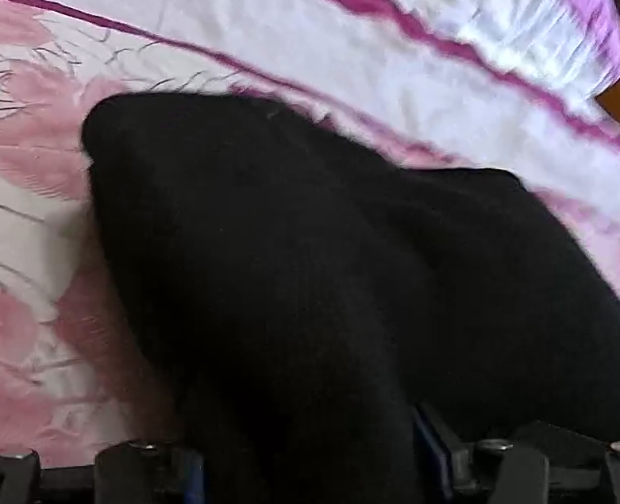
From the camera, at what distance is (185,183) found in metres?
0.153

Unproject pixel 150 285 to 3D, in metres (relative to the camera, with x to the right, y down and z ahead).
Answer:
(-0.040, 0.008, 0.147)

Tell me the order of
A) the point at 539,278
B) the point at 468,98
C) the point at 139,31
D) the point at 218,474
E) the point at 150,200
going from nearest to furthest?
the point at 218,474 < the point at 150,200 < the point at 539,278 < the point at 139,31 < the point at 468,98

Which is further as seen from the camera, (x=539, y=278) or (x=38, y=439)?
(x=539, y=278)

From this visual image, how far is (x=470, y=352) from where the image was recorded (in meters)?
0.165

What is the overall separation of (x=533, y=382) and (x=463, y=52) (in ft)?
2.042

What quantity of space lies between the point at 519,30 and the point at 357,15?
0.545m

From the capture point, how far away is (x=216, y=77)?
32.5 centimetres

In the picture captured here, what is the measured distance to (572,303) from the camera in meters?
0.174

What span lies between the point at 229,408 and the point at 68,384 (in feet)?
0.171

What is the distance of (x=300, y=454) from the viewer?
4.93 inches

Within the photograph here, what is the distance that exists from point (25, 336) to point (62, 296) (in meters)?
0.019

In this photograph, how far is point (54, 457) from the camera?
136 millimetres

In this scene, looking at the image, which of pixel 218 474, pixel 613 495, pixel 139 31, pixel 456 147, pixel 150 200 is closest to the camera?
pixel 613 495

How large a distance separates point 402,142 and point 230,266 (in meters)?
0.281

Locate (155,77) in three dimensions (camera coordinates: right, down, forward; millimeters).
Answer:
(-80, -91, 291)

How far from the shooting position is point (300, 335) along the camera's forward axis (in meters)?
0.130

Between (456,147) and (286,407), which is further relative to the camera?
(456,147)

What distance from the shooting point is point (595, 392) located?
153 millimetres

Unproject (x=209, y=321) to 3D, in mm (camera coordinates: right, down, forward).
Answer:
(-23, 16, 133)

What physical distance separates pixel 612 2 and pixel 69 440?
1302 millimetres

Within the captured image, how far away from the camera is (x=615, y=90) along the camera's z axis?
1.999 metres

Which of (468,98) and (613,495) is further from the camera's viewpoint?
(468,98)
